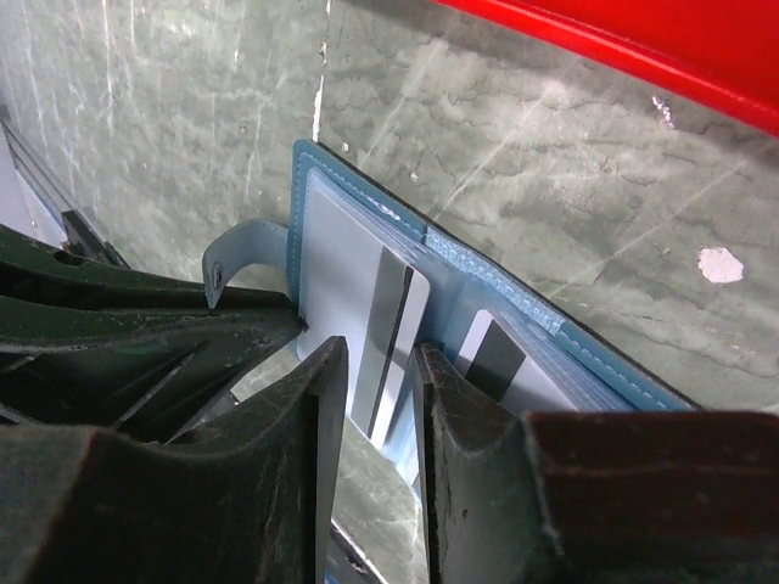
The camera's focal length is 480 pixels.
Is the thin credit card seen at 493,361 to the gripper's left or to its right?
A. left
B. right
B
